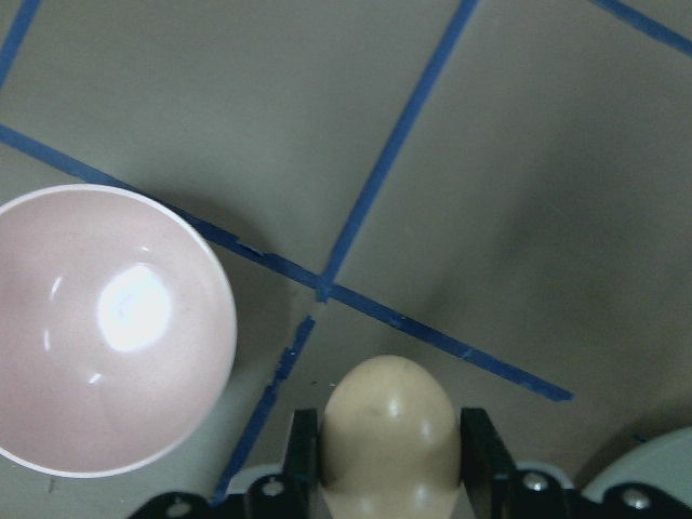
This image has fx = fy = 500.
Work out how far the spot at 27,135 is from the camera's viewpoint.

Roughly 32.1 centimeters

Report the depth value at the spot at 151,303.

Roughly 32.0 centimeters

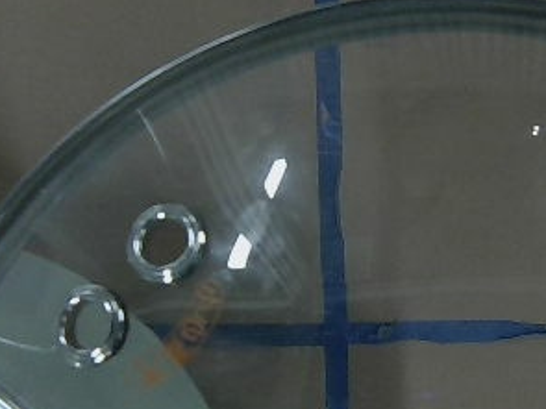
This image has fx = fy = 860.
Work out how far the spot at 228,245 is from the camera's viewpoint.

Roughly 35.9 centimeters

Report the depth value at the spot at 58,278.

Roughly 24.5 centimeters

